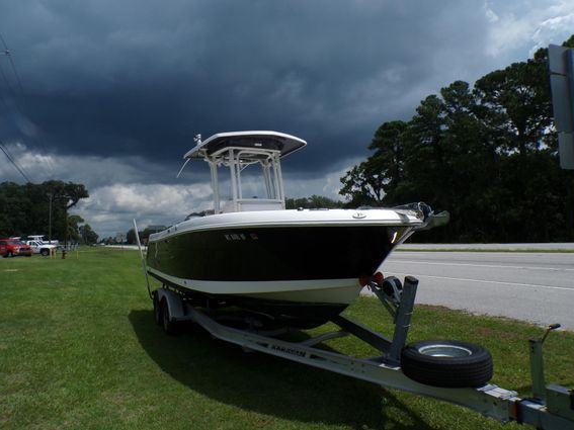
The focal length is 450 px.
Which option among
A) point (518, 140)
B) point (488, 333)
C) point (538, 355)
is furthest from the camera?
point (518, 140)

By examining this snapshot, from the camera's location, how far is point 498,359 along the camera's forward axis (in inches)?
207

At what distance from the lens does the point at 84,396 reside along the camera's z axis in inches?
176

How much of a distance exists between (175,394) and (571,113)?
4.72m

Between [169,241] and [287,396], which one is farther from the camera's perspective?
[169,241]

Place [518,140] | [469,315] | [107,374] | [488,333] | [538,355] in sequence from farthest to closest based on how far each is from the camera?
[518,140]
[469,315]
[488,333]
[107,374]
[538,355]

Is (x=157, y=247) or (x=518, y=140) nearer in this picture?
(x=157, y=247)

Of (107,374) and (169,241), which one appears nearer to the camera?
(107,374)

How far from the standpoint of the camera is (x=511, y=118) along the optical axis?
45213mm

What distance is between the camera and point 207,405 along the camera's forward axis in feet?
13.7

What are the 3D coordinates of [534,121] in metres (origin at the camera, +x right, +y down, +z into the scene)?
(24.11, -9.09, 43.81)

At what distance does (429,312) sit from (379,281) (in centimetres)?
391

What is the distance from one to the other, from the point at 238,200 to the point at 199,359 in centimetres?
234

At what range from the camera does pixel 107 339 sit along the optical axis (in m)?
6.79

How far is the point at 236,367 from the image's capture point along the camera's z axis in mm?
5390

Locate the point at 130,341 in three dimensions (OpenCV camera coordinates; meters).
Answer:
(-2.35, 1.89, 6.71)

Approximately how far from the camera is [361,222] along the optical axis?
13.9ft

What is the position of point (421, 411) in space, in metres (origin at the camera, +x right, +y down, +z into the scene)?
(1.20, 1.75, 3.99)

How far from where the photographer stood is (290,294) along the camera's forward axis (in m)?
4.91

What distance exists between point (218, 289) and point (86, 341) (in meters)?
2.60

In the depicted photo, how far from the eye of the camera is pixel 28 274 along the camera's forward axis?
54.8ft

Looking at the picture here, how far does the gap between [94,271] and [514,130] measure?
139ft

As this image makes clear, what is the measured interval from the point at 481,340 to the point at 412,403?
239 cm
